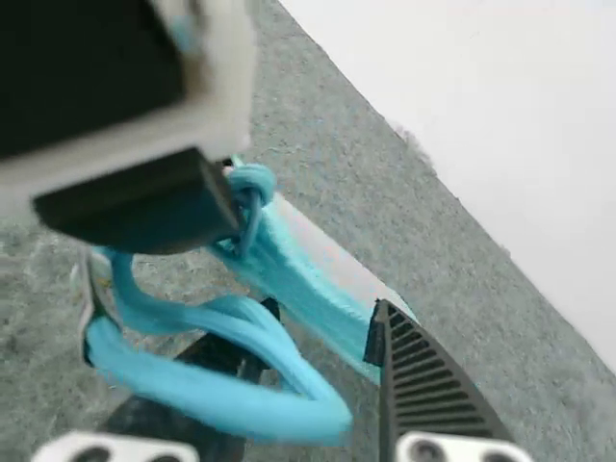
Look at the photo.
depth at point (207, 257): 292 mm
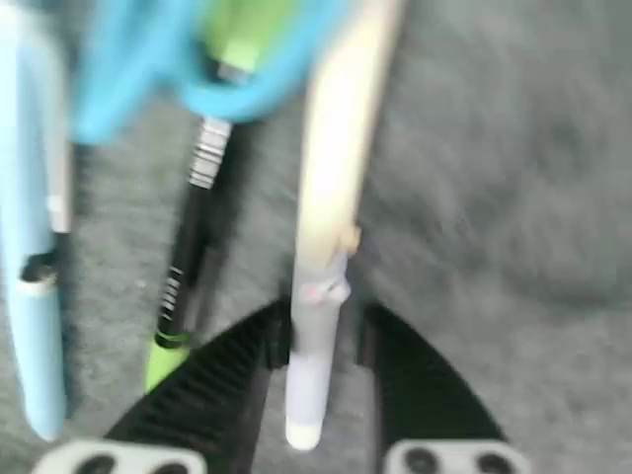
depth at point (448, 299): 118 mm
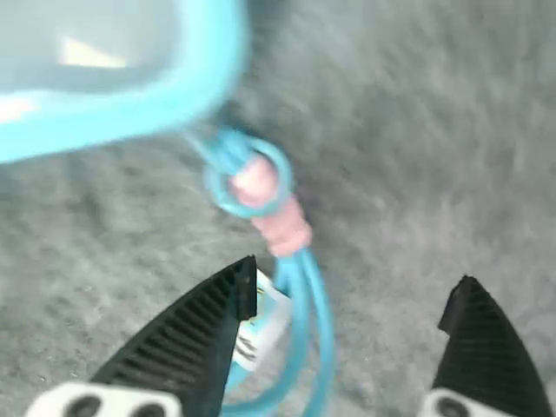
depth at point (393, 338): 164 mm
